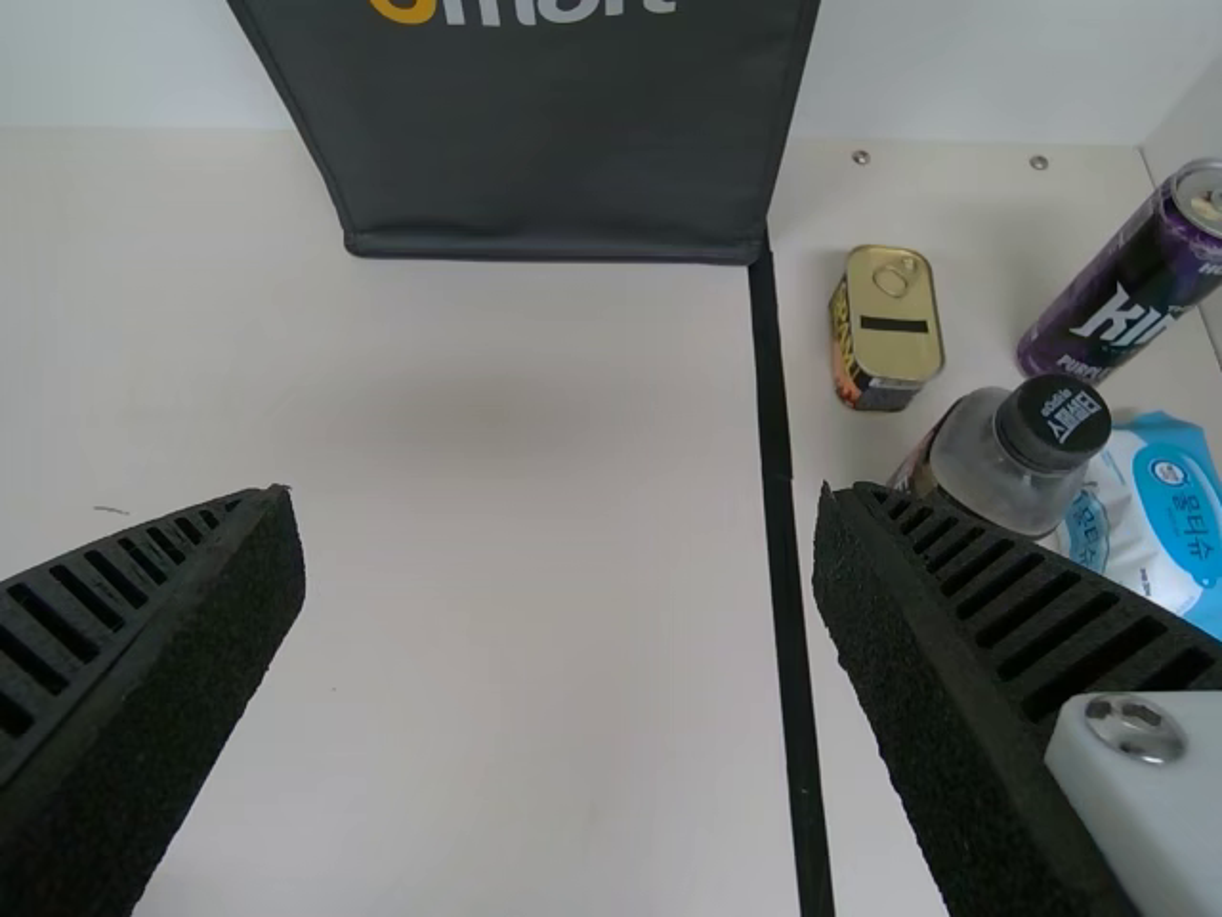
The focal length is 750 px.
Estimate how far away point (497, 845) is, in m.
0.387
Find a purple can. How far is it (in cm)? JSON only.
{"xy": [1159, 266], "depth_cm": 39.5}
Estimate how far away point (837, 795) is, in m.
0.399
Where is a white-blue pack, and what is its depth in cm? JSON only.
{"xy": [1142, 524], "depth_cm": 41.4}
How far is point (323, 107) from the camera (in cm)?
43.6
